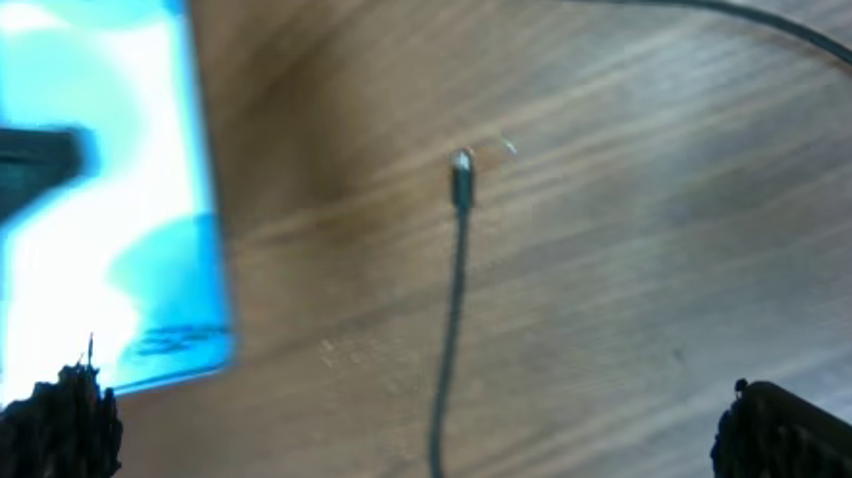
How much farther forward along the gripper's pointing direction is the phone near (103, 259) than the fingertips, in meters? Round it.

0.12 m

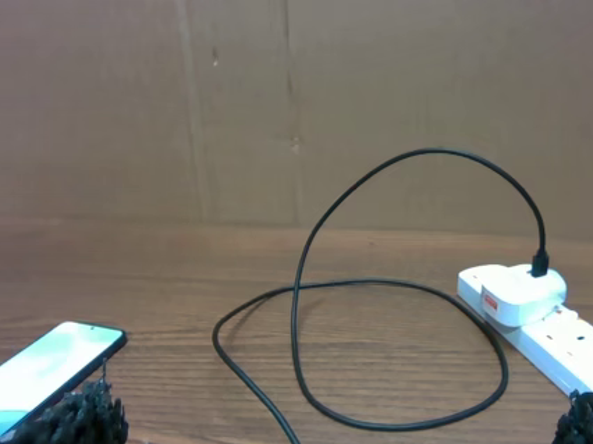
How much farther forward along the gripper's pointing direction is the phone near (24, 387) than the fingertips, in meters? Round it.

0.20 m

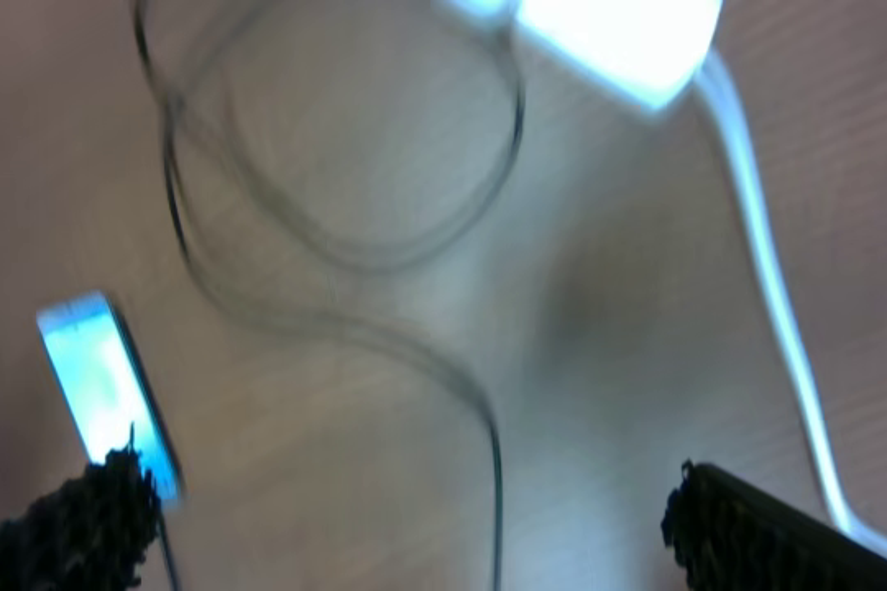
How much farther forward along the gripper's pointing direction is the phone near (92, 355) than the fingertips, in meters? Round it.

0.28 m

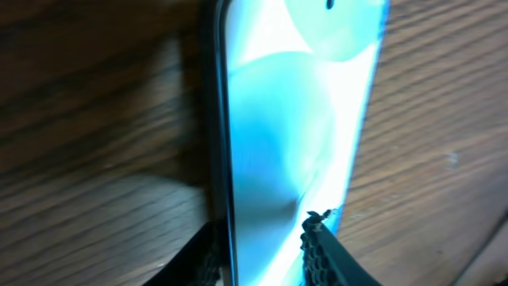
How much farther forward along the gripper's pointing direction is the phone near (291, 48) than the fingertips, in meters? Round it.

0.02 m

